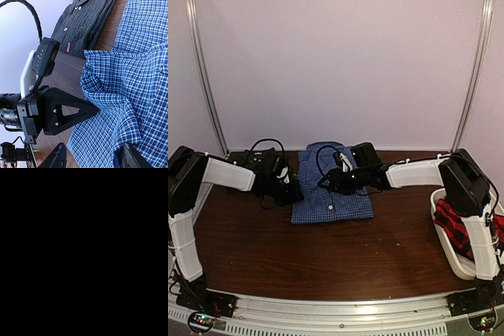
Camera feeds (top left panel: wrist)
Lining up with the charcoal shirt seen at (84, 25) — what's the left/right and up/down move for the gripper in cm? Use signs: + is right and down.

(-2.4, -11.3)

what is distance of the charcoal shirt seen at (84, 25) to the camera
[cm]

27.8

